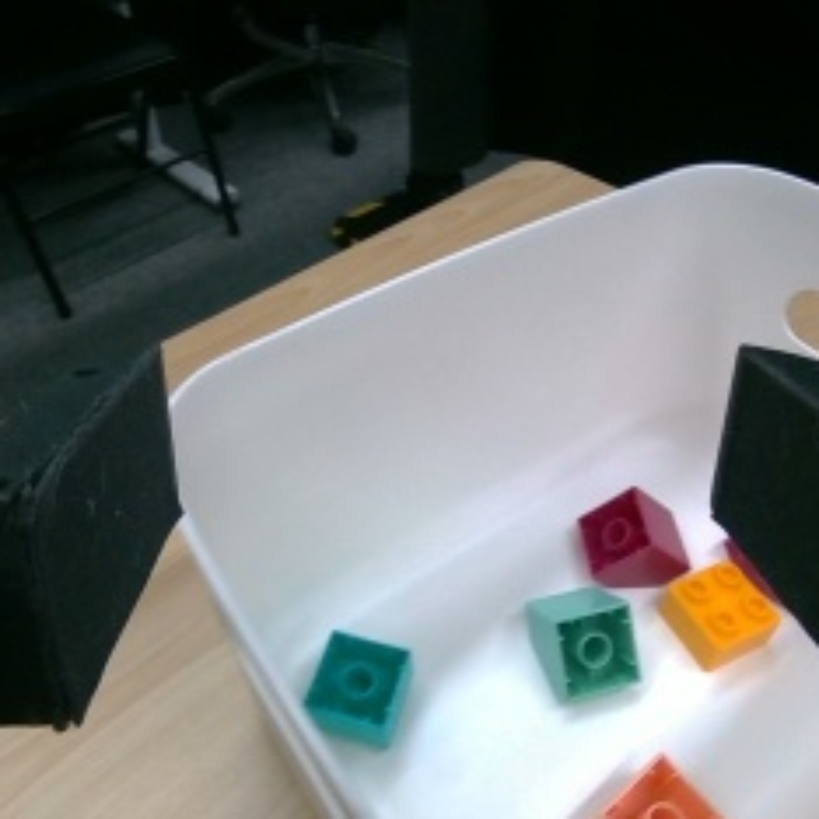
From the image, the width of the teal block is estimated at 0.033m.
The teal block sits 0.278m from the camera.
